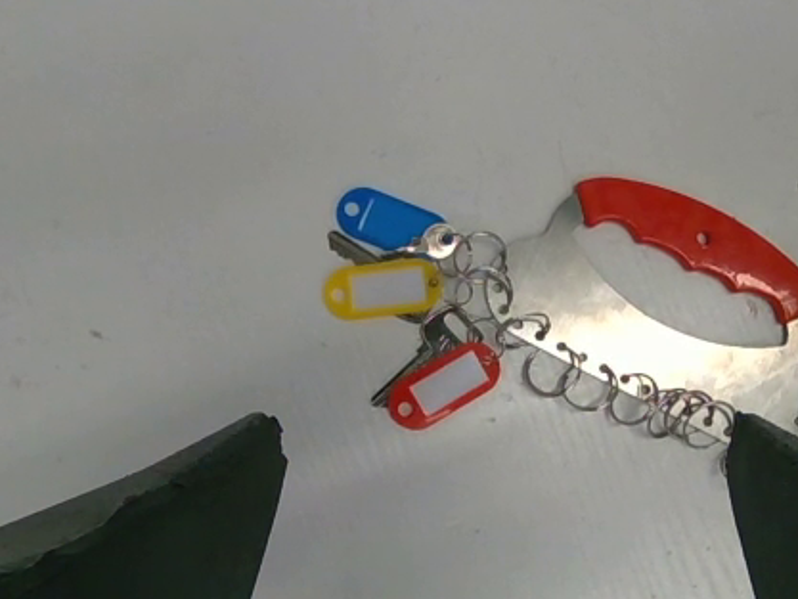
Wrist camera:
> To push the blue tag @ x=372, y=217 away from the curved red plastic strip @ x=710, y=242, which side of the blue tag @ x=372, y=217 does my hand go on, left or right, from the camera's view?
right
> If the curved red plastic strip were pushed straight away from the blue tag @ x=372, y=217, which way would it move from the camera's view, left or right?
right
